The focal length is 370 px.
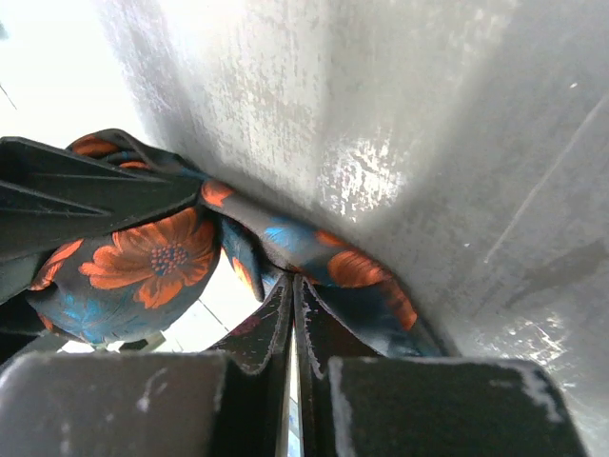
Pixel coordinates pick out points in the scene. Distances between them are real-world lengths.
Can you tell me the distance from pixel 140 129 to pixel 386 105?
6.44 inches

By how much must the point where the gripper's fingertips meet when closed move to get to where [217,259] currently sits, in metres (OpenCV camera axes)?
(-0.035, -0.008, 0.019)

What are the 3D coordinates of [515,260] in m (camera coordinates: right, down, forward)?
(0.041, 0.006, 0.071)

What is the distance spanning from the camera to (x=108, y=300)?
0.13 metres

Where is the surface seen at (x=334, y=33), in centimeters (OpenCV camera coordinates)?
(0.6, -3.8, 7.2)

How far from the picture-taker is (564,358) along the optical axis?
3.01 inches

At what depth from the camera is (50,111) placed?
0.39 meters

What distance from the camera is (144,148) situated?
0.529ft

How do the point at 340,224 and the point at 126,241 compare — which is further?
the point at 126,241

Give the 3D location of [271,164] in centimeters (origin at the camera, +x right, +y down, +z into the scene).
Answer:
(-1.0, -2.1, 11.7)

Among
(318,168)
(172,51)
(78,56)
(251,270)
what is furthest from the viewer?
(78,56)

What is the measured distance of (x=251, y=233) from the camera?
15.0 centimetres

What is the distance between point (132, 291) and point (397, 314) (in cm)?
9.6

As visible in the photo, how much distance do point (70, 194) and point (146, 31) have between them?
2.64 inches

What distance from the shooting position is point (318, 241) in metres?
0.12

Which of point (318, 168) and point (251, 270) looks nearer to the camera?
point (318, 168)

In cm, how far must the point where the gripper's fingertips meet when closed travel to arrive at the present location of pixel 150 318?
6.0

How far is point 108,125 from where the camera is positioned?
9.51 inches

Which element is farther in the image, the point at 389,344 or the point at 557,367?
the point at 389,344

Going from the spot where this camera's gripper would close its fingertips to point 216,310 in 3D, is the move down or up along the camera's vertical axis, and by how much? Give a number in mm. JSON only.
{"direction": "down", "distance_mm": 56}

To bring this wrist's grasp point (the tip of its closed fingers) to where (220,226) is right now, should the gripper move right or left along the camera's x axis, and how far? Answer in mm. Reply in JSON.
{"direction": "left", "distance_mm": 33}

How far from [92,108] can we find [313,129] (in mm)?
215

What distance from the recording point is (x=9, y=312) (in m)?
0.14

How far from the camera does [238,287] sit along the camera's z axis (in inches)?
9.35

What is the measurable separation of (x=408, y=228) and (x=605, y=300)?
0.04 m

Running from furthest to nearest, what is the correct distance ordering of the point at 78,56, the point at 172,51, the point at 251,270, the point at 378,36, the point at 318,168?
the point at 78,56 > the point at 251,270 > the point at 172,51 > the point at 318,168 > the point at 378,36

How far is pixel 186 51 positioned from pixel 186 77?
0.01 meters
